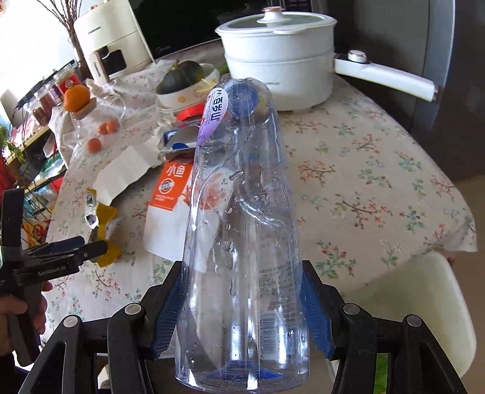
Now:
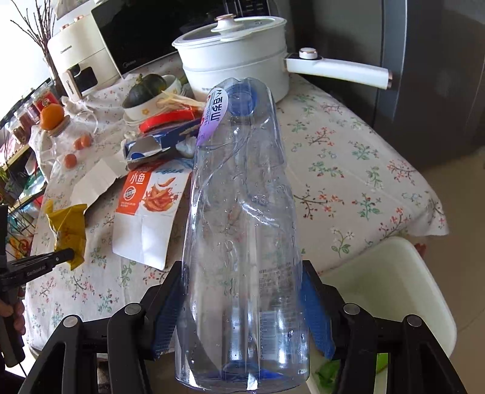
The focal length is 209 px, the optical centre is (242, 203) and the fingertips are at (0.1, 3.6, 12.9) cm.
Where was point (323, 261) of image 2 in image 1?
[372, 273]
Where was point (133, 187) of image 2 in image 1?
[170, 180]
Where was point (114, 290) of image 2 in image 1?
[143, 291]
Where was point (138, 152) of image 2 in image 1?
[181, 142]
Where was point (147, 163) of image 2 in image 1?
[186, 154]
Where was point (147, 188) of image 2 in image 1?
[188, 181]
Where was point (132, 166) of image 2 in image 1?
[169, 157]
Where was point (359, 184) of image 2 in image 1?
[405, 196]
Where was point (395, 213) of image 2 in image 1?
[437, 228]
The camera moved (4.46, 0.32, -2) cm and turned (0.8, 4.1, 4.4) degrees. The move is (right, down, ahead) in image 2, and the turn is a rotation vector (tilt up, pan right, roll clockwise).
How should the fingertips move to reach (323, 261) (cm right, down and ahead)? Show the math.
Same point in image 1: (372, 273)
Lens distortion: too large to triangulate
Depth by eye: about 22.5 cm
Right of the camera: about 9.5 cm
Down from the camera: about 6.8 cm
From the fingertips = (right, down, depth) - fingertips = (9.5, 6.8, 22.5) - (0.1, 3.6, 12.9) = (9.4, 3.2, 9.6) cm
Between the fingers? no
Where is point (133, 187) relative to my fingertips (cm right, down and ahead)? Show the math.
Same point in image 1: (170, 180)
Lens distortion: too large to triangulate
Depth by eye: about 29.0 cm
Right of the camera: about -16.8 cm
Down from the camera: about -2.4 cm
From the fingertips = (right, down, depth) - fingertips = (-16.8, -2.4, 29.0) - (0.1, 3.6, 12.9) = (-16.9, -6.0, 16.1) cm
Between the fingers? no
